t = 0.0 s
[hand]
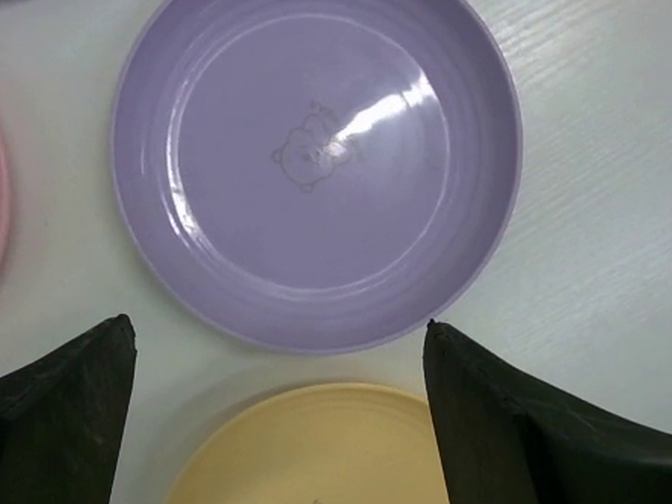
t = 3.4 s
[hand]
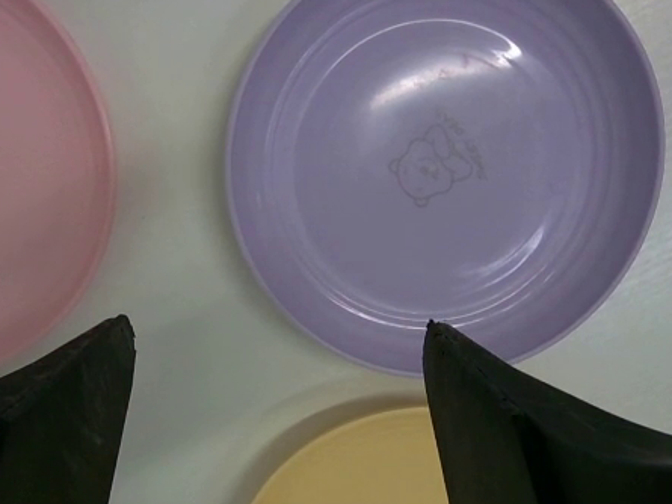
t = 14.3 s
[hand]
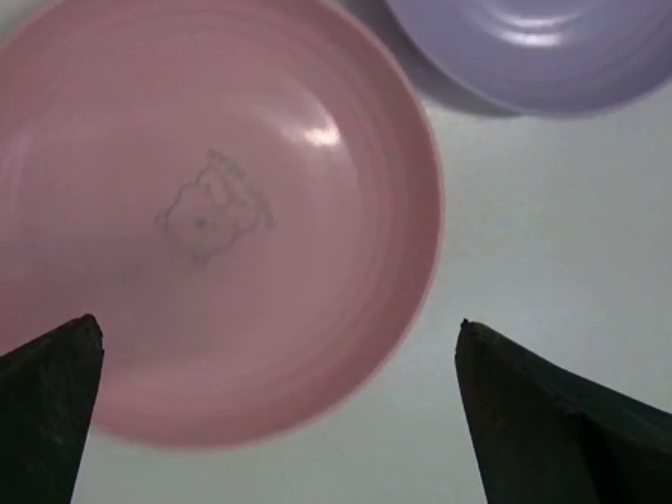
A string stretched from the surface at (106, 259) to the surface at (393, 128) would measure 13 centimeters.
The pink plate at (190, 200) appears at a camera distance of 25 centimeters.
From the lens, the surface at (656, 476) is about 7 centimeters away.
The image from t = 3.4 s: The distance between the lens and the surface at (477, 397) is 11 centimeters.
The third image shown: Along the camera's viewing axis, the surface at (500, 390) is 12 centimeters out.
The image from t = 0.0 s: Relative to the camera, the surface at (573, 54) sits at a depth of 32 centimeters.
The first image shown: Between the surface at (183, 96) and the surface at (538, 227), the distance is 20 centimeters.
